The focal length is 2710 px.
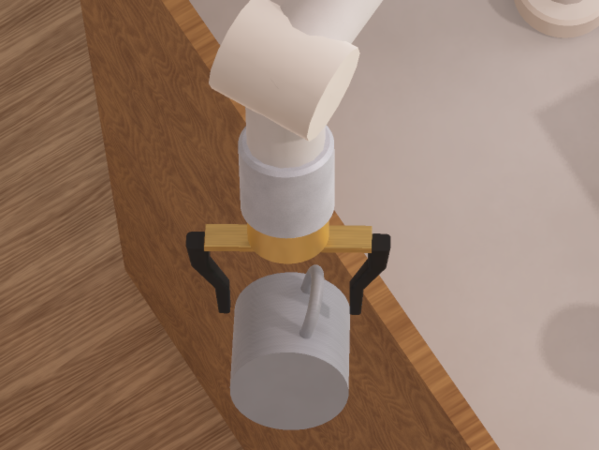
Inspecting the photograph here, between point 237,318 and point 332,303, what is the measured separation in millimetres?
76

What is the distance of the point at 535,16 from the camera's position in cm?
252.9

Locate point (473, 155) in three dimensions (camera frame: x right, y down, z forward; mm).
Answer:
(161, -65, 2512)

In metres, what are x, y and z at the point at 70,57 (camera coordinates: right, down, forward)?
(-0.301, -0.220, 3.562)

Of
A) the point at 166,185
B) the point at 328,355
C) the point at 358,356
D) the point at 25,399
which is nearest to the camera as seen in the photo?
the point at 328,355

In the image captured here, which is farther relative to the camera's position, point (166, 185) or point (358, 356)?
point (166, 185)

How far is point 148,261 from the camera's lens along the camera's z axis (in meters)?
3.241

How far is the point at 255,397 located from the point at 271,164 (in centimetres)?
23.7

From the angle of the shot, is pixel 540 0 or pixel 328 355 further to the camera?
pixel 540 0

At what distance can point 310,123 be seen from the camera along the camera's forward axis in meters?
1.855

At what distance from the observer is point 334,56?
1.852 meters

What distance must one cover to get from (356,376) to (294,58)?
679 millimetres

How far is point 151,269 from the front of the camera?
3257 millimetres

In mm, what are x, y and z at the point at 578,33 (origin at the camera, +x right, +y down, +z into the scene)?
(262, -180, 2544)

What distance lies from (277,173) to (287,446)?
3.847 ft

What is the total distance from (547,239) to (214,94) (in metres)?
0.348

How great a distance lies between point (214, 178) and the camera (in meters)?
2.576

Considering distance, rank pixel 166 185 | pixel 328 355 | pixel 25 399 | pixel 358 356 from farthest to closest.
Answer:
pixel 25 399 > pixel 166 185 > pixel 358 356 > pixel 328 355

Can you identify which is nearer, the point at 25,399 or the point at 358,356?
the point at 358,356

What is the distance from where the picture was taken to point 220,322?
118.28 inches

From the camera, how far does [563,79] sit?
8.331ft

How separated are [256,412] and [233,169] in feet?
1.406

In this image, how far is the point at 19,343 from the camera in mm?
3424
